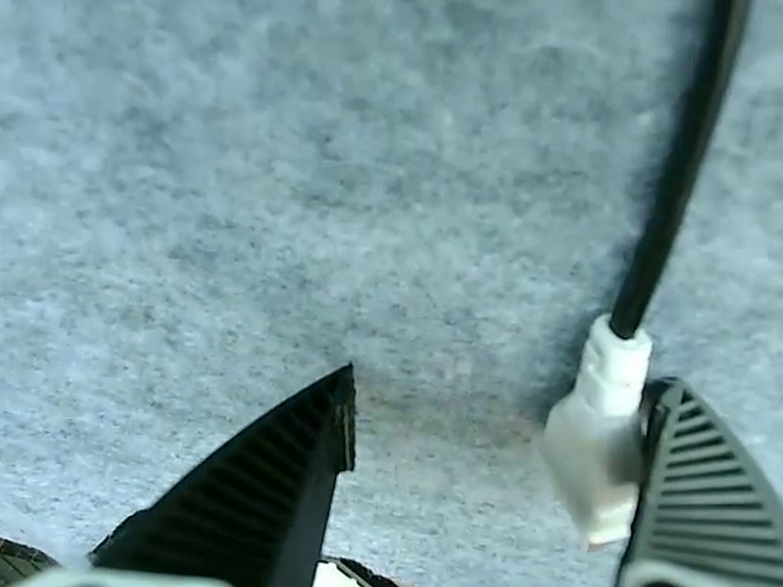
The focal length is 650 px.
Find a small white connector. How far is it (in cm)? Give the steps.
Pixel: (589, 441)
Endpoints: (545, 426), (640, 434)
Size in pixels = √((640 − 545)² + (434 − 426)²) = 95 px
Physical size ≈ 1.7 cm
Distance from the camera = focal length × physical size / size in pixels = 650 × 1.7 / 95 = 11.6 cm
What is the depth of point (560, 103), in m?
0.075
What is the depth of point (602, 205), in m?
0.085
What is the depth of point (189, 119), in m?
0.086
